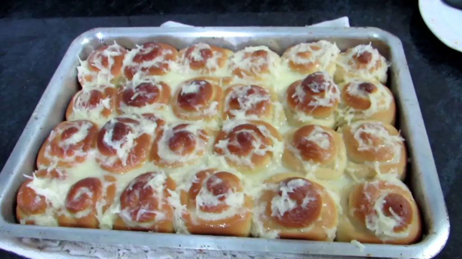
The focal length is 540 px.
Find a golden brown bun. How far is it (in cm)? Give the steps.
Location: (302, 212)
Edge pixels: (260, 196), (337, 222)
Apparent size = √((337 − 260)² + (222 − 196)²) = 81 px
True size ≈ 7.0 cm
Depth = focal length × true size / apparent size = 540 × 7.0 / 81 = 46.7 cm
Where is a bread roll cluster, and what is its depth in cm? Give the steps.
Location: (229, 145)
Edge pixels: (43, 145), (404, 145)
Apparent size = 404 − 43 = 361 px
True size ≈ 34.7 cm
Depth = focal length × true size / apparent size = 540 × 34.7 / 361 = 51.9 cm
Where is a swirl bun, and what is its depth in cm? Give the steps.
Location: (381, 214)
Edge pixels: (341, 217), (418, 212)
Apparent size = √((418 − 341)² + (217 − 212)²) = 77 px
True size ≈ 6.6 cm
Depth = focal length × true size / apparent size = 540 × 6.6 / 77 = 46.3 cm
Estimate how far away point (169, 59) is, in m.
0.603
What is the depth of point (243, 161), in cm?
50.5
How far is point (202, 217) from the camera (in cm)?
47.5
